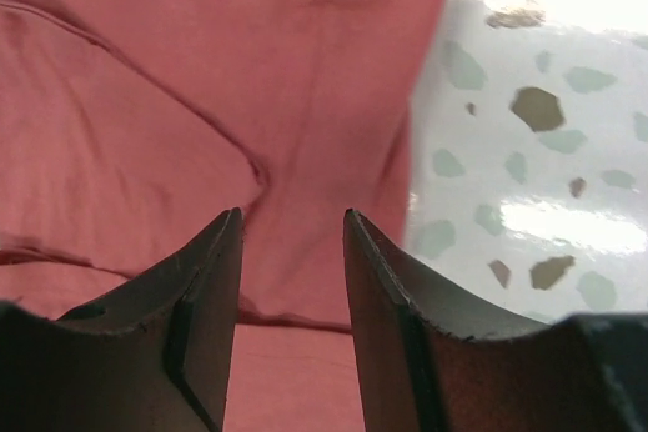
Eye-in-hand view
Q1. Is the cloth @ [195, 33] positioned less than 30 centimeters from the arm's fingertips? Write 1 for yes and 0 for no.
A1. 1

